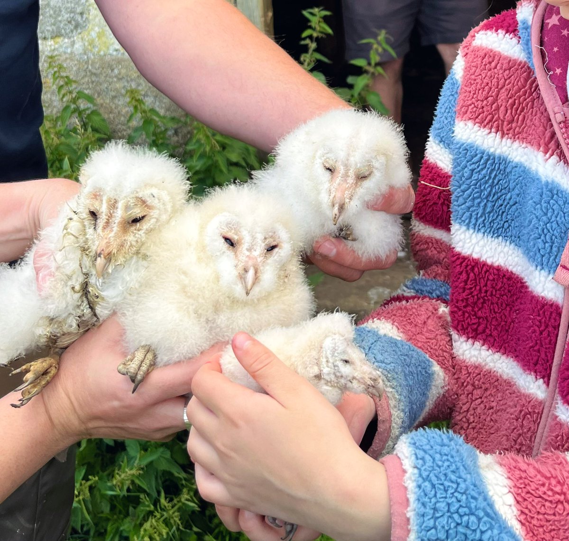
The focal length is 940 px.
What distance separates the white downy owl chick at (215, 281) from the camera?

577 millimetres.

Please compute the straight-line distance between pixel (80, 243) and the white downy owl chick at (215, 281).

85 millimetres.

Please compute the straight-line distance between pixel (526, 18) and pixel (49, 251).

328 millimetres.

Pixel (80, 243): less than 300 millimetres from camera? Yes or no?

No.

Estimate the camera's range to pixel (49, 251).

584 millimetres.

